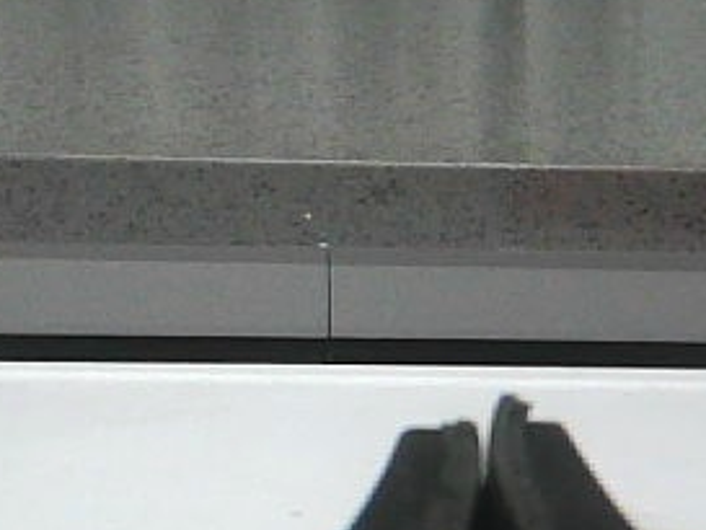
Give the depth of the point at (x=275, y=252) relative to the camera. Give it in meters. Around 0.560m.
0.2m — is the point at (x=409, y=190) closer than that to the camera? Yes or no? No.
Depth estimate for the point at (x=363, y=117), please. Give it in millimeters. The depth is 598mm.
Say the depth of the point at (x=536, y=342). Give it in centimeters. Looks like 58.0cm.
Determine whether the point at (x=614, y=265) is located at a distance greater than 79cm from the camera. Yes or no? No.
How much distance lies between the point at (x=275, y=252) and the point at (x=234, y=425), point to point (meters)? Roughly 0.078m in a straight line.
